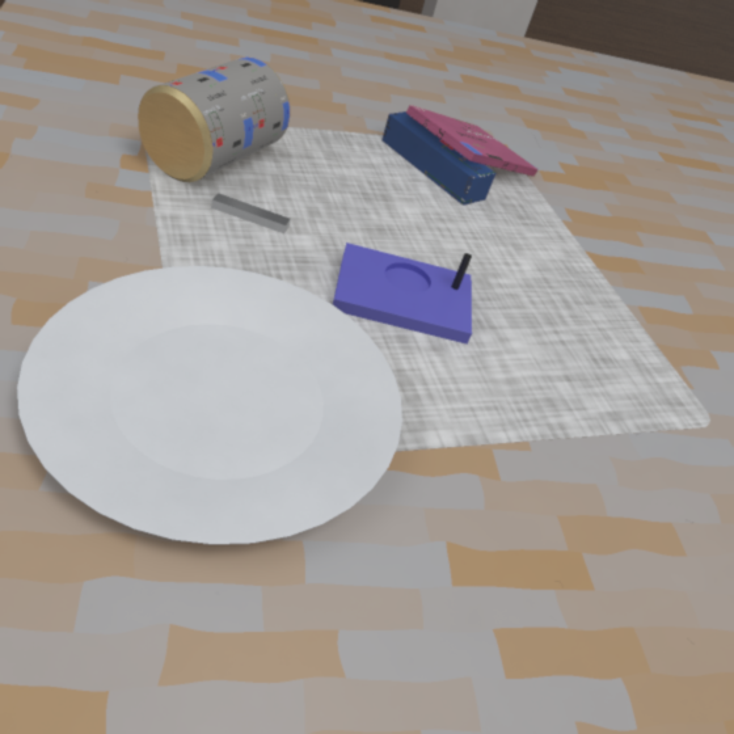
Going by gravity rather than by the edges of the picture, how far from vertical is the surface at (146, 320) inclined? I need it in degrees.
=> Approx. 70°
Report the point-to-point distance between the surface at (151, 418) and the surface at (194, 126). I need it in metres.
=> Approx. 0.248 metres
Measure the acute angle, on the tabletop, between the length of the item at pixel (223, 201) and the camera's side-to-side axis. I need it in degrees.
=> Approx. 15°
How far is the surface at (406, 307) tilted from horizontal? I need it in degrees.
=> Approx. 0°
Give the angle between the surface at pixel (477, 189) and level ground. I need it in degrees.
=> Approx. 90°
